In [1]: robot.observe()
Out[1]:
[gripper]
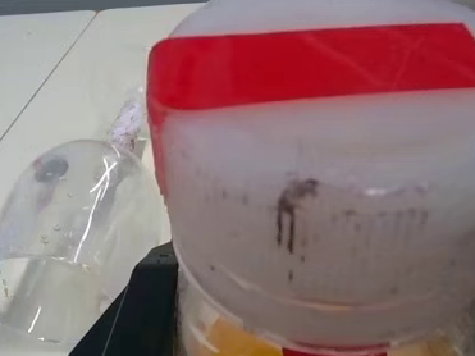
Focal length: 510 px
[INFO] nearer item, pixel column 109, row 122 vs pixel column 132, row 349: pixel column 132, row 349
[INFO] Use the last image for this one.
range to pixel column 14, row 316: 25 cm
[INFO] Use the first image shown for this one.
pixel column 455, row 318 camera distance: 6 cm
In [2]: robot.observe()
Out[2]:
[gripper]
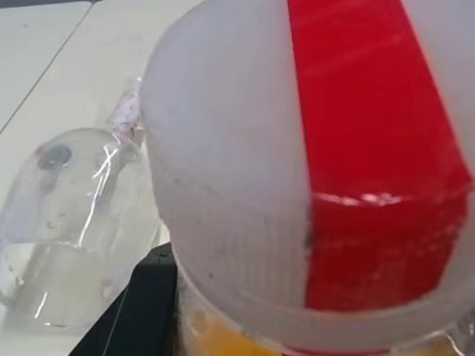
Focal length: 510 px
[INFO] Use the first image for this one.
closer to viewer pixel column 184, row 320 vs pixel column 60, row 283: pixel column 184, row 320
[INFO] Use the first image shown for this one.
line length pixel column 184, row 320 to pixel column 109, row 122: 34 cm
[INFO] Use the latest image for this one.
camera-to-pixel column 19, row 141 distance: 38 cm
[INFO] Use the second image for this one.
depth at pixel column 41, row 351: 23 cm
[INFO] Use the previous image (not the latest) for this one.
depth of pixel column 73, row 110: 41 cm
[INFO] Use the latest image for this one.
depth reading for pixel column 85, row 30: 54 cm
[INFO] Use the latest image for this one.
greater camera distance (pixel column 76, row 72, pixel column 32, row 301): pixel column 76, row 72
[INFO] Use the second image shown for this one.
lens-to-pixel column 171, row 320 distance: 7 cm
